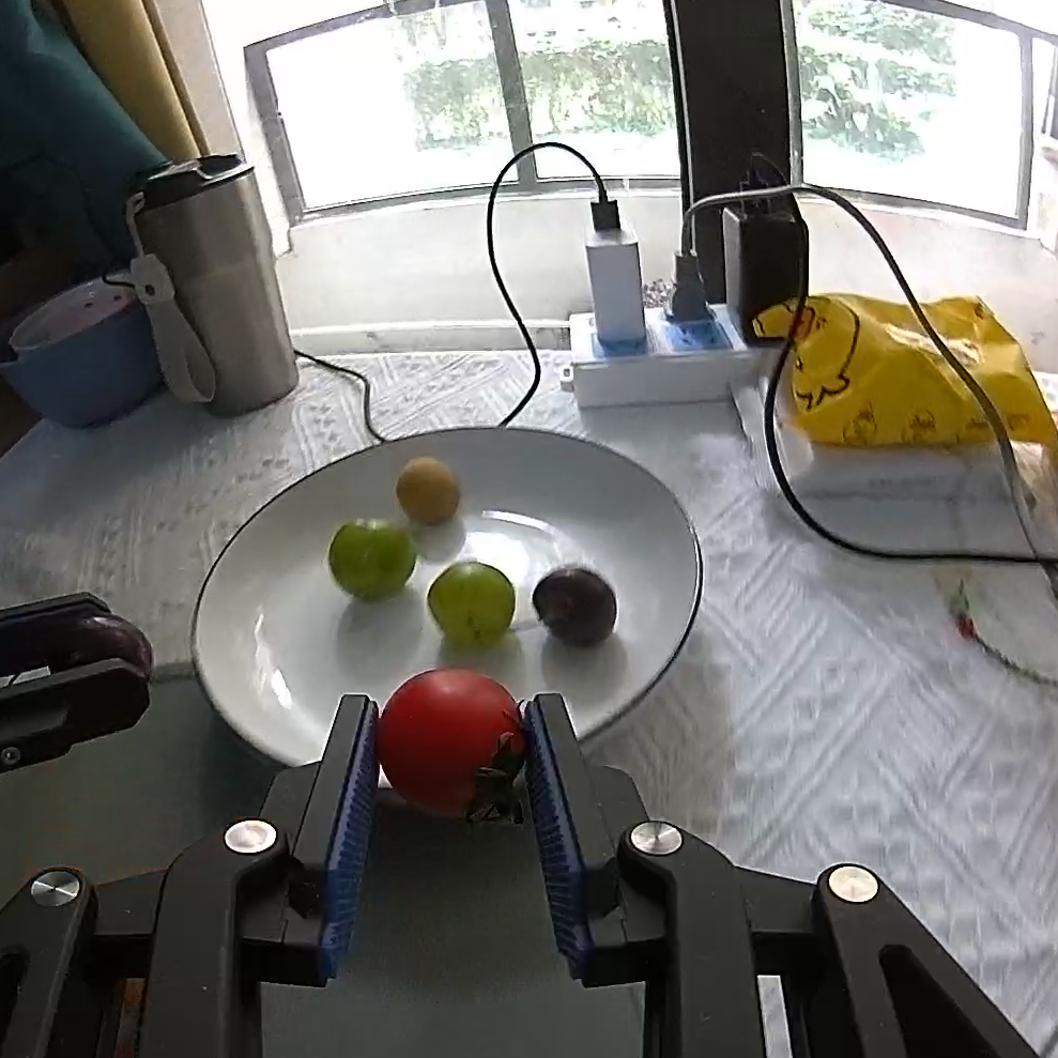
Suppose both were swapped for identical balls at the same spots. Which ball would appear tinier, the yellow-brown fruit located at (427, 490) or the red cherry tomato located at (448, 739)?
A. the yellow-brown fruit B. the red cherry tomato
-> A.
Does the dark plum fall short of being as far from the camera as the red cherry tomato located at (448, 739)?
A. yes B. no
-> B.
